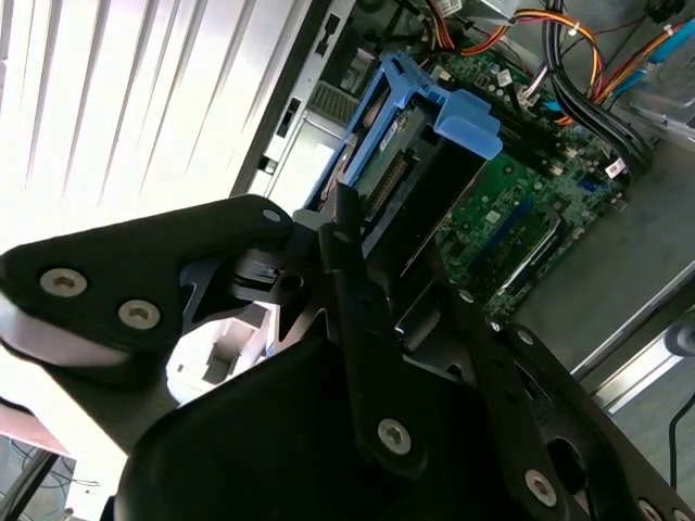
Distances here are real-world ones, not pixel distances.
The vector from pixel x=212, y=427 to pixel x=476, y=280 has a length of 45.1 cm.
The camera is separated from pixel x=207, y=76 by 42.1 cm.
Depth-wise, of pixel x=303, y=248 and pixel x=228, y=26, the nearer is pixel x=303, y=248.
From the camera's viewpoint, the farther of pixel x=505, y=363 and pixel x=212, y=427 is pixel x=505, y=363.
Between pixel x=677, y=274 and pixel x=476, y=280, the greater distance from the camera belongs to pixel x=476, y=280.
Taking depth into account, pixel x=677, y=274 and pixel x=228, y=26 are 44.2 cm apart.
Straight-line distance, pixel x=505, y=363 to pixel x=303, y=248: 5.7 cm.
